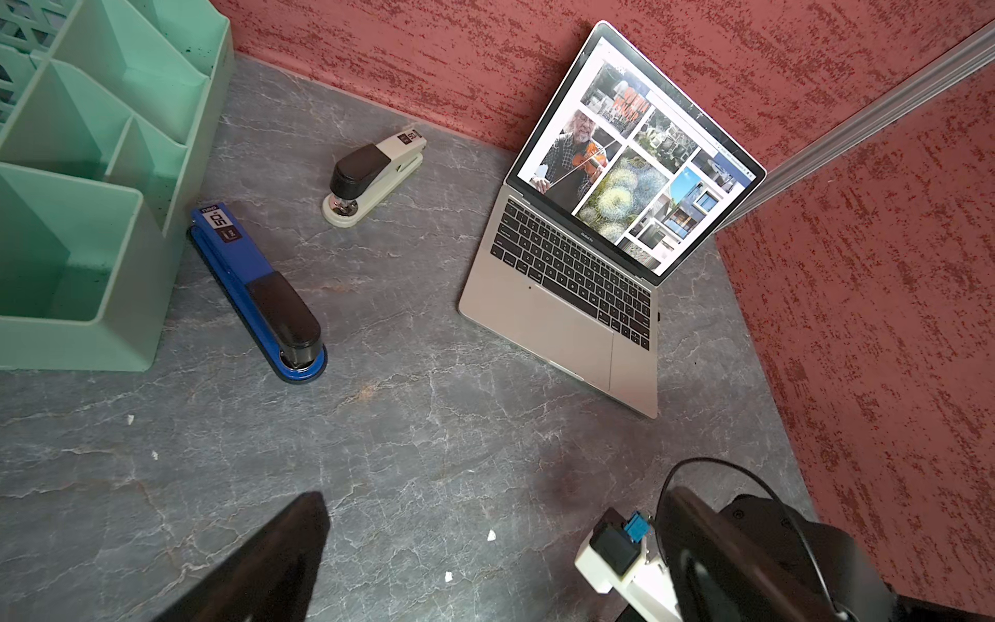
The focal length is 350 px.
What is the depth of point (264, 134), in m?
0.366
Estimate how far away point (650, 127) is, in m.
0.454
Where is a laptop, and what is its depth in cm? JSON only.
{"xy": [627, 178], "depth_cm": 48.9}
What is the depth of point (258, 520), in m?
0.251
